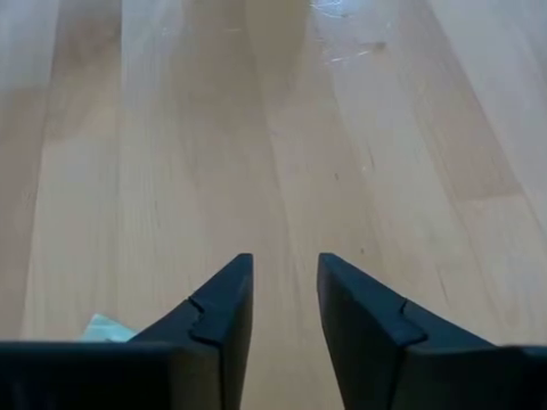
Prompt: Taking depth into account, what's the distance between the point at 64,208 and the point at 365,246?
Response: about 17.1 cm

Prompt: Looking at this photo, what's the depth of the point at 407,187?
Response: about 21.9 cm

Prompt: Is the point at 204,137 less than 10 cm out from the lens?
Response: no

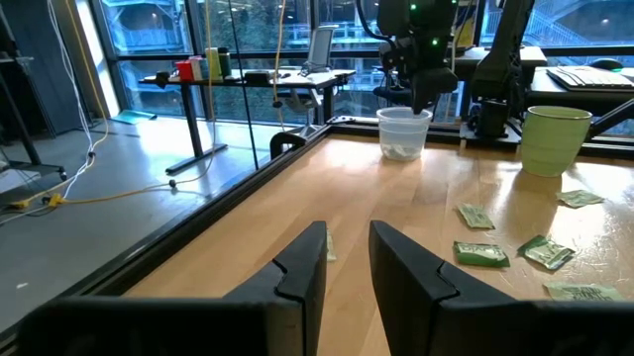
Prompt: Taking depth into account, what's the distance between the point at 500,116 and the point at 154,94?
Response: about 464.7 cm

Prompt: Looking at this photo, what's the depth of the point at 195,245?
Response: about 39.5 cm

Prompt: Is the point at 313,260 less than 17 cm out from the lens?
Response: yes

